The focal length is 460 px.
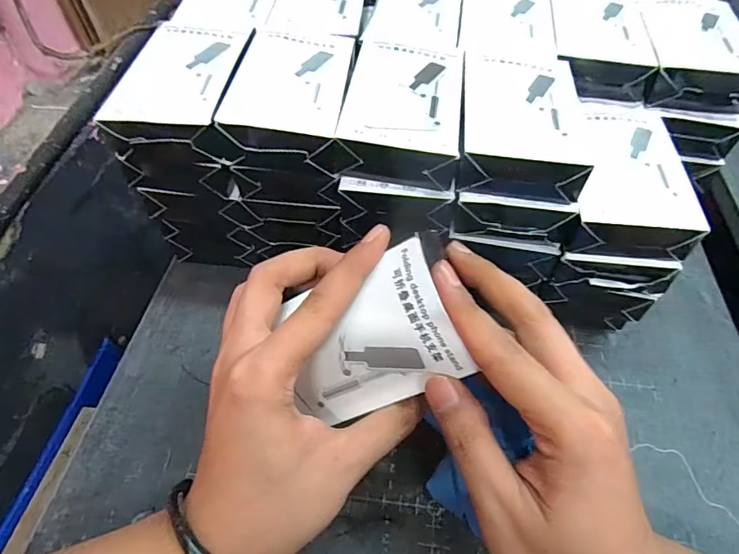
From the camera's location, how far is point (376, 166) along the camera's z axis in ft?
0.90

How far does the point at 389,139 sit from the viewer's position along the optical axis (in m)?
0.26

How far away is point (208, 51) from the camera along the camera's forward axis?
31.6cm

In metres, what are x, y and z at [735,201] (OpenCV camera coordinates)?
(0.350, -0.071, 0.445)

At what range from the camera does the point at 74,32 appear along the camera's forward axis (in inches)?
30.39

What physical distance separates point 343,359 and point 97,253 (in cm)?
63.9

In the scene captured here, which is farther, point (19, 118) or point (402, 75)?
point (19, 118)

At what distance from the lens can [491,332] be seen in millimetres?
189

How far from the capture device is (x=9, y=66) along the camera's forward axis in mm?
669

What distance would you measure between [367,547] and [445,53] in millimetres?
317

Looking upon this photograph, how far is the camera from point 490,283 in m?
0.21

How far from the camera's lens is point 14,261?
584mm

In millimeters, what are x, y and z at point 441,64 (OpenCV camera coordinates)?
(47, -140, 315)

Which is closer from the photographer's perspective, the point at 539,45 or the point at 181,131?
the point at 181,131

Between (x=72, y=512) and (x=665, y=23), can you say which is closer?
(x=72, y=512)

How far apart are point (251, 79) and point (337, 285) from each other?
0.16m

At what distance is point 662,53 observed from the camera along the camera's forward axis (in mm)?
330

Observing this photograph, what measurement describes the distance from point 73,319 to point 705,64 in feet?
2.56

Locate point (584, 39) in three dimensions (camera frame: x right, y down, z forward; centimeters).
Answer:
(15.5, -17.1, 34.4)

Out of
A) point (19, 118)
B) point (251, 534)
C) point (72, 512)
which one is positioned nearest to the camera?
point (251, 534)

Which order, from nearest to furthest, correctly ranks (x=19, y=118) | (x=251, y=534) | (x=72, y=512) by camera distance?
(x=251, y=534) < (x=72, y=512) < (x=19, y=118)

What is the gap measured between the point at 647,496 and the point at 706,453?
53 millimetres

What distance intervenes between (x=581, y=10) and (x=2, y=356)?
0.73 metres
